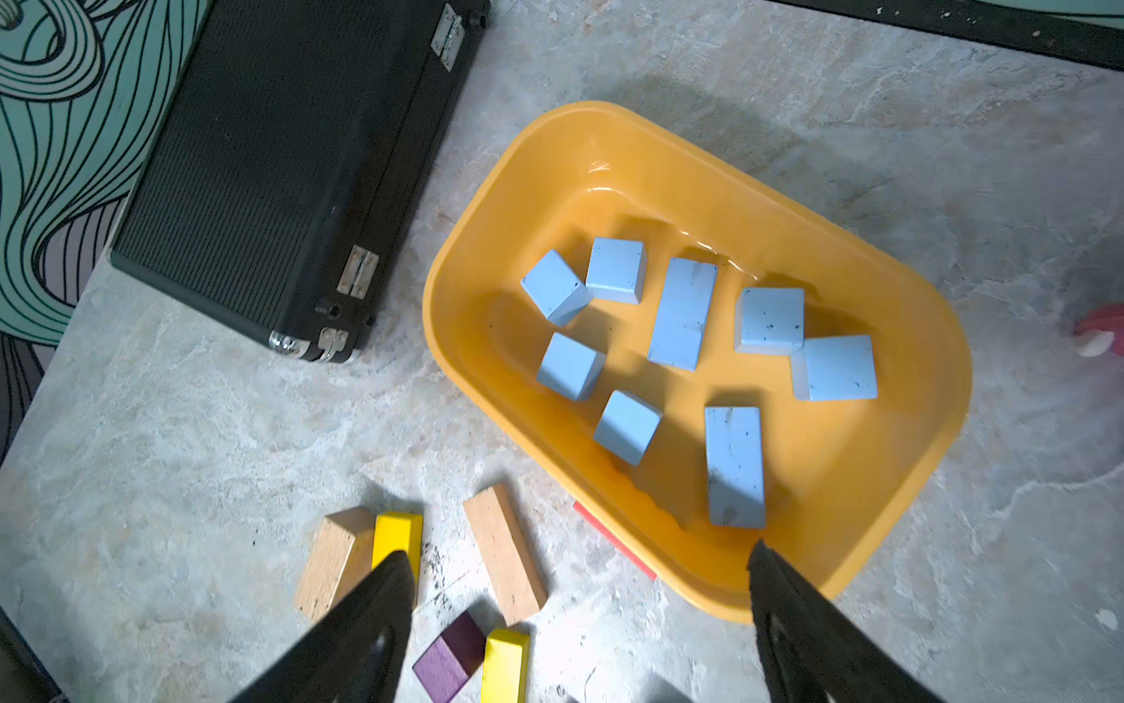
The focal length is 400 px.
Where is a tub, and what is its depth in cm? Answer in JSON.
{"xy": [506, 202], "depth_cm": 24.1}
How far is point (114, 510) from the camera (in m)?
0.36
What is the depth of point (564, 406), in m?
0.26
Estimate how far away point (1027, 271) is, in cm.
21.2
